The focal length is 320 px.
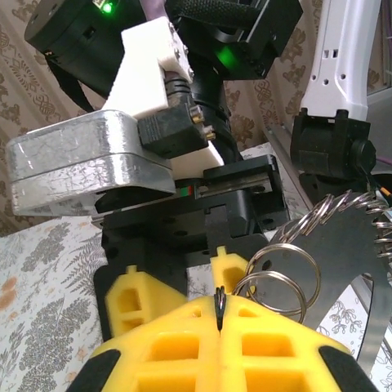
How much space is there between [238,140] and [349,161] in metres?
0.385

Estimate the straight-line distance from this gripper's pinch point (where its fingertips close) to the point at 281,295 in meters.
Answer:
0.034

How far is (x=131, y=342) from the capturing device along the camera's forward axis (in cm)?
6.8

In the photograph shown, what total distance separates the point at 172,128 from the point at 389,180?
457mm

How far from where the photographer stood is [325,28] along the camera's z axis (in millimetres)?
334

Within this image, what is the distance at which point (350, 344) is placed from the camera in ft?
0.988

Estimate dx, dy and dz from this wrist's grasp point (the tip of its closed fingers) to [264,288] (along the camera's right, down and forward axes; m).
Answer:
(0.020, 0.001, 0.028)

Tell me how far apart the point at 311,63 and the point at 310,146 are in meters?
0.350

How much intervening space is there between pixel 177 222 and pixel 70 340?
0.380 m

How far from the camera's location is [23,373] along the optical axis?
1.401 feet

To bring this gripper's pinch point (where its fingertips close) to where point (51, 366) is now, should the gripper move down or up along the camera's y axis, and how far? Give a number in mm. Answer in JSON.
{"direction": "down", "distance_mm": 186}

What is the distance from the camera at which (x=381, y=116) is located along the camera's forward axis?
578 millimetres

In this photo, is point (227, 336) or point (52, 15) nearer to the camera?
point (227, 336)

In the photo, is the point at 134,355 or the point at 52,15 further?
the point at 52,15

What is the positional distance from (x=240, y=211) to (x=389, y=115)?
57.5cm

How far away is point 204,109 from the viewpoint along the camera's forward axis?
0.617 ft

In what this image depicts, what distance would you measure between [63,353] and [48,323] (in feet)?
0.235

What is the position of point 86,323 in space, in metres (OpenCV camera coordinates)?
(-0.154, 0.180, 0.453)

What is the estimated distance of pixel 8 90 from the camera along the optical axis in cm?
62.7

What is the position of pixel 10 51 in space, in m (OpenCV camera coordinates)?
(-0.334, -0.260, 0.588)

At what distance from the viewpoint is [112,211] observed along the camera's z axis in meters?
0.153

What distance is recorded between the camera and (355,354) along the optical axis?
0.292 m

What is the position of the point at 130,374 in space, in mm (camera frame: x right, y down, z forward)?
(-12, 33, 58)

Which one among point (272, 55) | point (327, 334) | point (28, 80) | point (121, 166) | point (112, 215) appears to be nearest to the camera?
point (121, 166)

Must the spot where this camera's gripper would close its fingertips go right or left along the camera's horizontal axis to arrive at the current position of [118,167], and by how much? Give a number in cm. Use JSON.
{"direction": "left", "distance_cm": 2.8}

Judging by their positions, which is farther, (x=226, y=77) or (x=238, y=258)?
(x=226, y=77)

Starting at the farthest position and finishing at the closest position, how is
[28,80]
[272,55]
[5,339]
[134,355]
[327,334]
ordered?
1. [28,80]
2. [5,339]
3. [327,334]
4. [272,55]
5. [134,355]
